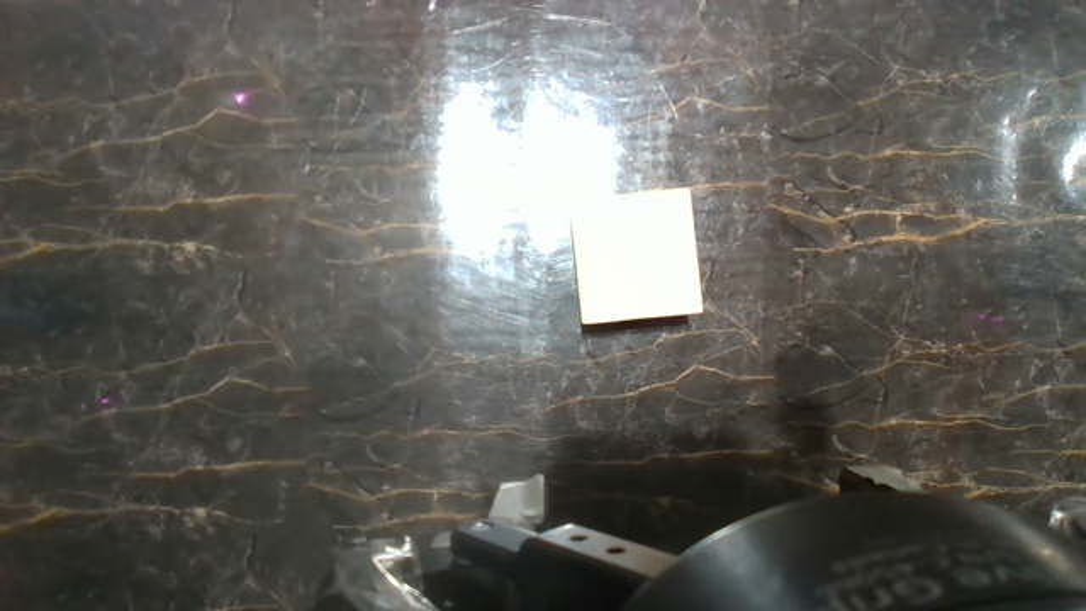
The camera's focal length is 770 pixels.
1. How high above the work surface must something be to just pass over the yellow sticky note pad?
57 millimeters.
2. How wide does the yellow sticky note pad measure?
57 millimeters.
